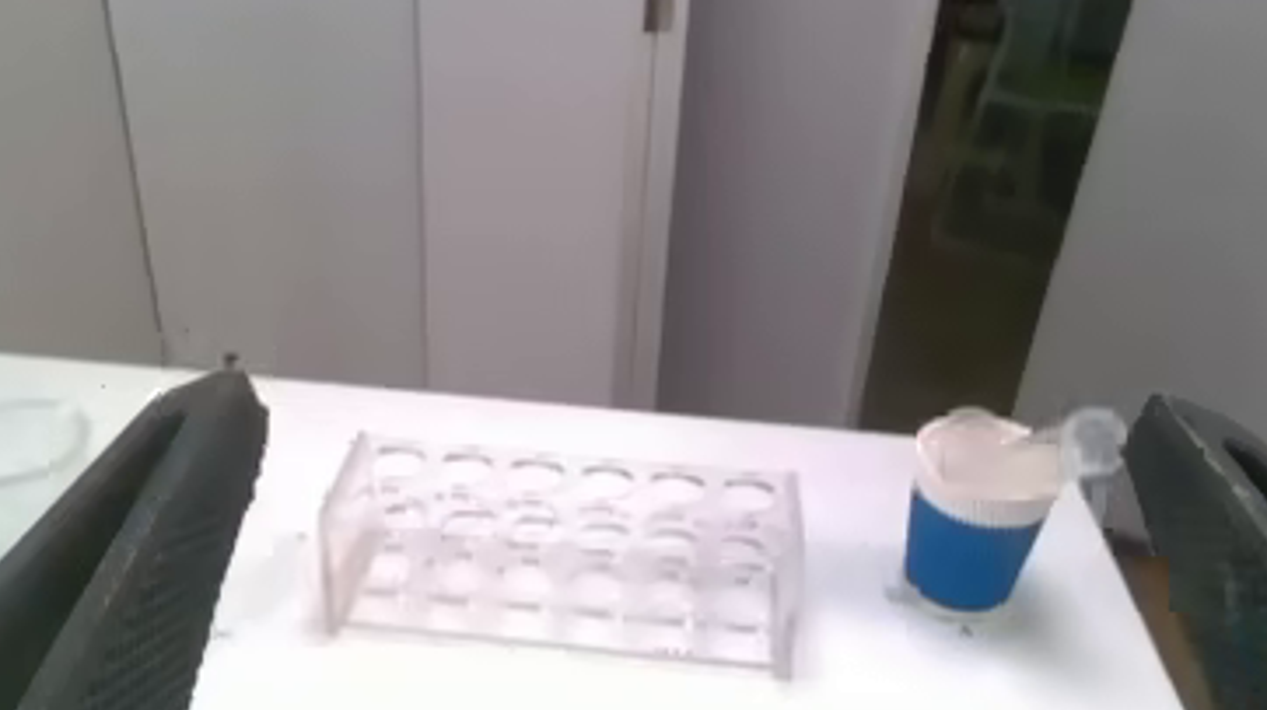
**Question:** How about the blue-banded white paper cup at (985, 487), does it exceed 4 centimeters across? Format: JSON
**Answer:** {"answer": true}

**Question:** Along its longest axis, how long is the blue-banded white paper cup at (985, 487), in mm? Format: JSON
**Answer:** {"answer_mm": 104}

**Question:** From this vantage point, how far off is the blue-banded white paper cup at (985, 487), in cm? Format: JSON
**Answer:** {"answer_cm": 56.7}

